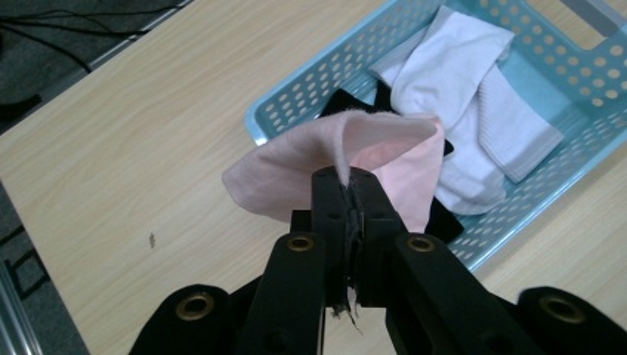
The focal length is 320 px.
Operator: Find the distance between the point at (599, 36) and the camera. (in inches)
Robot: 13.7 inches.
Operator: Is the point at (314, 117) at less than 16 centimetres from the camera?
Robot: No.
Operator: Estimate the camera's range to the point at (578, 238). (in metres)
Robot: 0.308 metres.
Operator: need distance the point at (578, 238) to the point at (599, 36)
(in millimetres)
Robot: 223 millimetres.
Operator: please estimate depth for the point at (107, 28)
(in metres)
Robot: 1.174 metres.
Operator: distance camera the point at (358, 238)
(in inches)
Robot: 3.4 inches.
